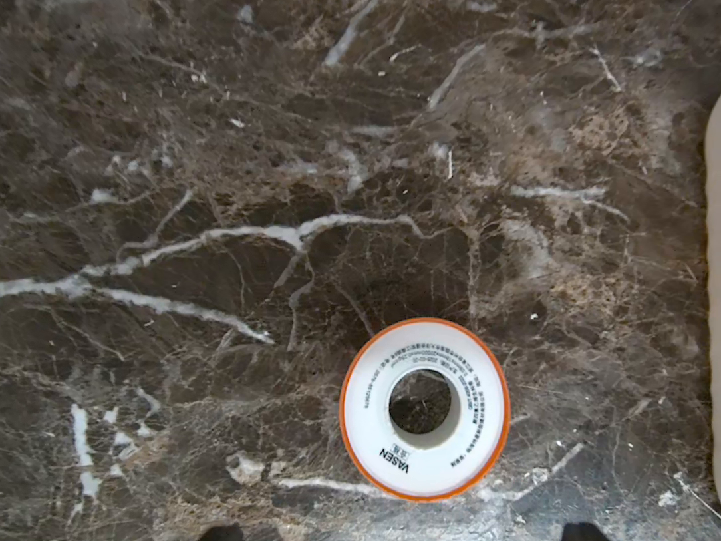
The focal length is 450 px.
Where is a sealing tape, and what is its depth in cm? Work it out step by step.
Location: (433, 466)
Edges: (340, 409), (509, 409)
Apparent size = 509 - 340 = 169 px
Actual size: about 7.2 cm
Distance from the camera = focal length * actual size / apparent size = 450 * 7.2 / 169 = 19.2 cm
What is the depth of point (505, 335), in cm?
21.7
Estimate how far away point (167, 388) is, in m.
0.204
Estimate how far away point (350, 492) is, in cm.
20.8
